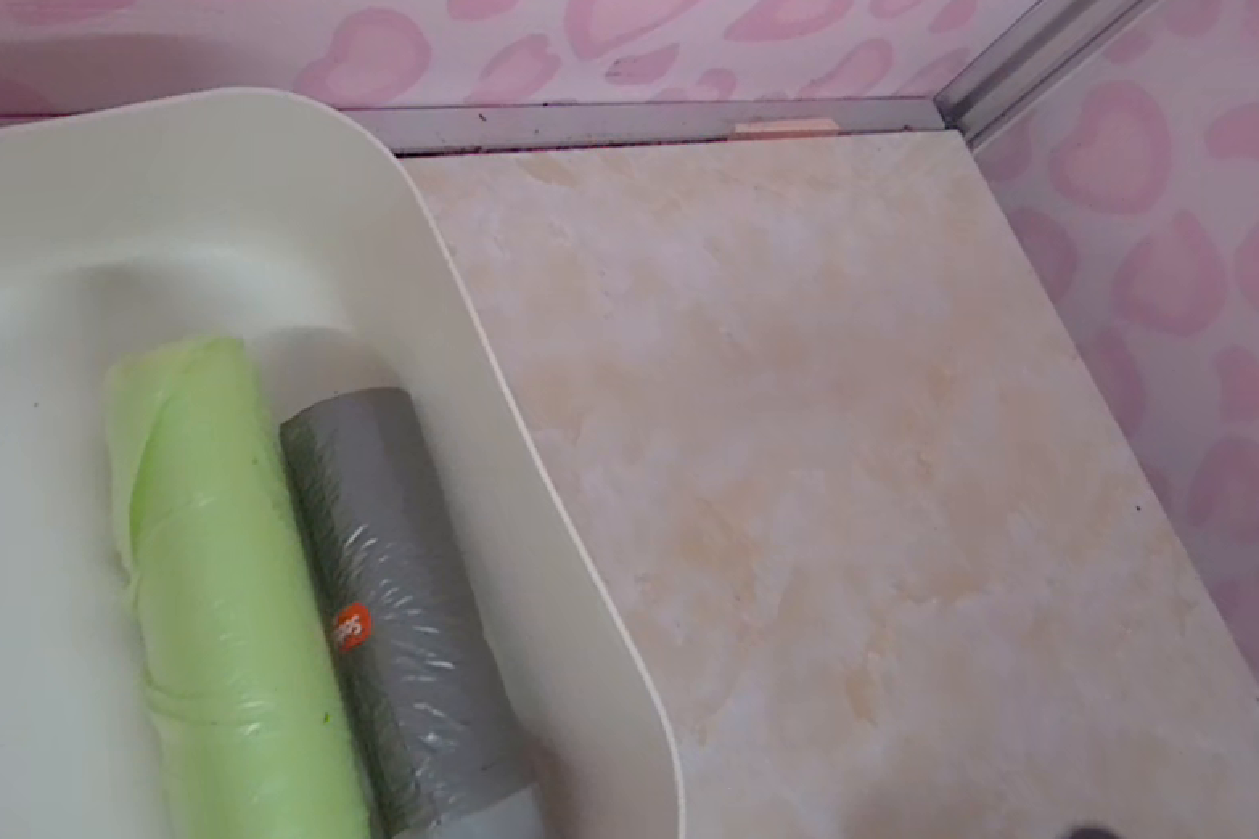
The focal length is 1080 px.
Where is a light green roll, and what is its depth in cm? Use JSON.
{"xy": [246, 646], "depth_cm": 28.3}
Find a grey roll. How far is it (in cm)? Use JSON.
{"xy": [415, 646], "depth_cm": 31.0}
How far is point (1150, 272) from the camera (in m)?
0.605
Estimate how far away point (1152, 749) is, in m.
0.471
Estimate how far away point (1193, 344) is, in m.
0.590
